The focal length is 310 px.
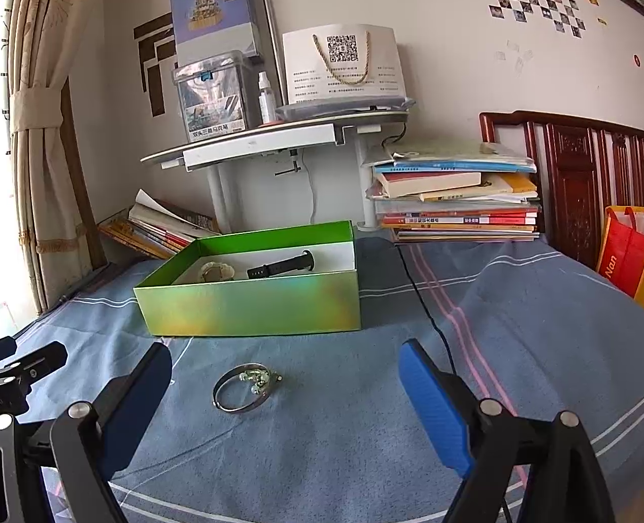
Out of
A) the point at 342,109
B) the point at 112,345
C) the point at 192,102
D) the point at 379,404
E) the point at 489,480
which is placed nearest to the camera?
the point at 489,480

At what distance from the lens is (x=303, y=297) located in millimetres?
327

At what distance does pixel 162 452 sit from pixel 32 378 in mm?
124

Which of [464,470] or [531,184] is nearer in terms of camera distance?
[464,470]

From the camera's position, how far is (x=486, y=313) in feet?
1.06

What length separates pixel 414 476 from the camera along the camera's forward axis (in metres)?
0.17

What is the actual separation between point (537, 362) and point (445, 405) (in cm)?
24.5

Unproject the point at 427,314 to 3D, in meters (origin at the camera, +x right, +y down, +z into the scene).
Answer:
(0.126, 0.062, 0.353)

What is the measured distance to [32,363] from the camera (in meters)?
0.12

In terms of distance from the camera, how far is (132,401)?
72 mm

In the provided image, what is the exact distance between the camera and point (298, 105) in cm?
47.8

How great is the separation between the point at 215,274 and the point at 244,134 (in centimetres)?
23.0

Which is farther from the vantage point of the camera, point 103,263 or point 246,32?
point 103,263

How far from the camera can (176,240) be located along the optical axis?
64.5 cm

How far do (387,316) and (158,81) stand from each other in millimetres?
797

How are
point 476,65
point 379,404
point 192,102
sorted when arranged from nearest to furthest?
point 379,404, point 192,102, point 476,65

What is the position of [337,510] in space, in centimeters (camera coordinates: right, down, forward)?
(1.5, 15.7, 15.2)

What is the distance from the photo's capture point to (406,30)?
593 millimetres

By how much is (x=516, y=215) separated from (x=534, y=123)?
15.30 inches

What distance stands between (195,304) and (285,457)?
0.21 m

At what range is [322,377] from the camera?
0.28 m

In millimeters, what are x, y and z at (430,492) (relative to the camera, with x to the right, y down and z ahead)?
(75, 148, 153)

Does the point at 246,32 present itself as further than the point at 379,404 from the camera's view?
Yes
